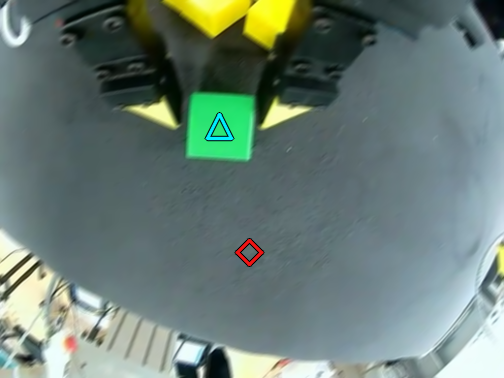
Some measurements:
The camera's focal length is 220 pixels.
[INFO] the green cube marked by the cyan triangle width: 3.0 cm
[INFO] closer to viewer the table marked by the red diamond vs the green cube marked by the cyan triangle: The green cube
